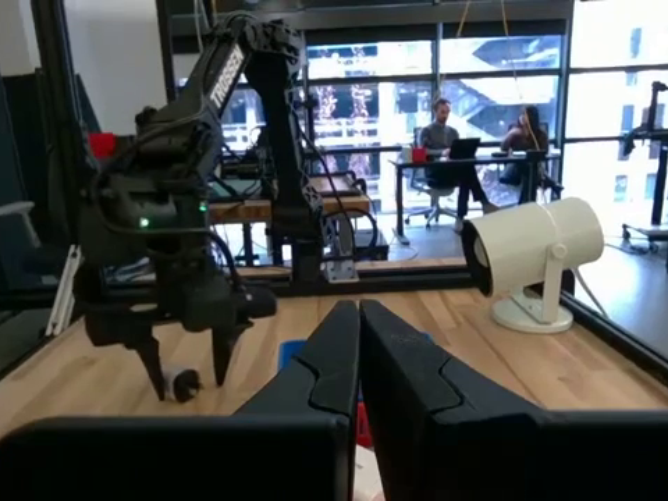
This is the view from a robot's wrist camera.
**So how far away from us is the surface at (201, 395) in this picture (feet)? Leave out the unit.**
1.6

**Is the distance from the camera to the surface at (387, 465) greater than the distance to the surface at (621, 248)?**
No.

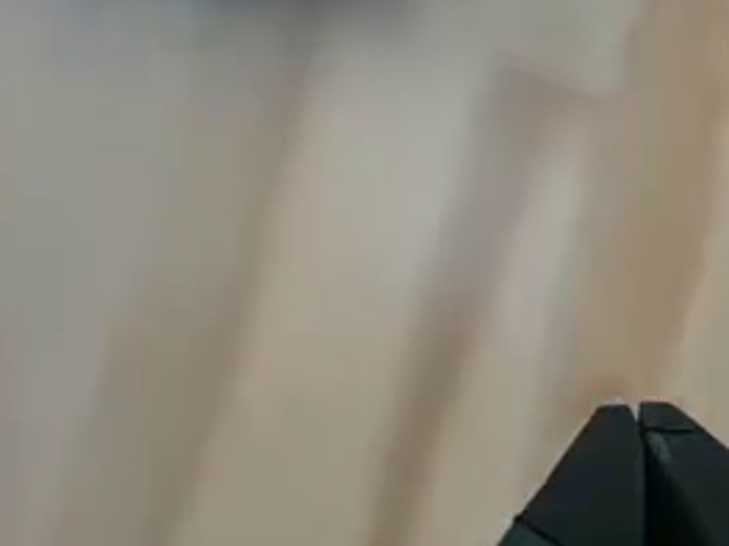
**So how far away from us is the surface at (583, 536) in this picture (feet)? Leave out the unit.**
0.2

